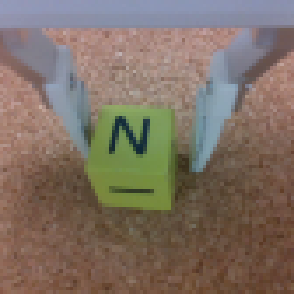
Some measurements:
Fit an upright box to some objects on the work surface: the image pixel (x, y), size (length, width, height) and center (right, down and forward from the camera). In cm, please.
1. yellow-green cube: [131, 159], [3.6, 3.5, 3.4], [-0.4, 0.6, 16.9] cm

